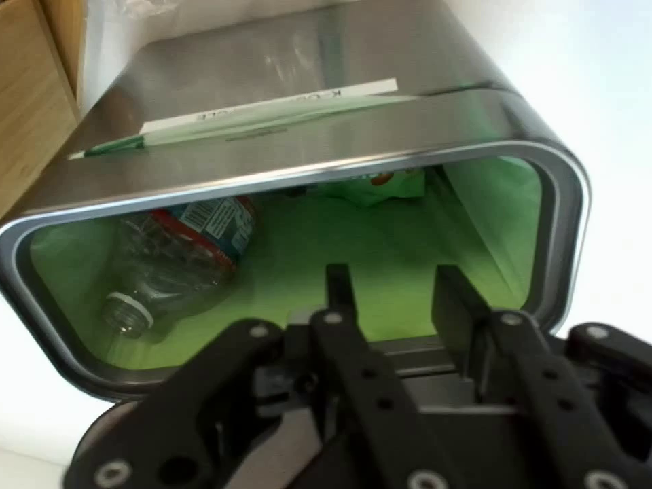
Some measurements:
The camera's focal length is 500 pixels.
1. What's farther from the viewpoint: the point at column 564, row 238 or the green packet at column 381, row 188?
The green packet at column 381, row 188
2. Along the viewing direction, how far away is the bin at column 337, row 139? (in mm)
190 mm
3. Need to know how much deeper the point at column 437, row 253 is than the point at column 551, row 137. (in mm)
120 mm
4. Compute the depth of the point at column 83, row 147 in camera coordinates. (in mm)
223 mm
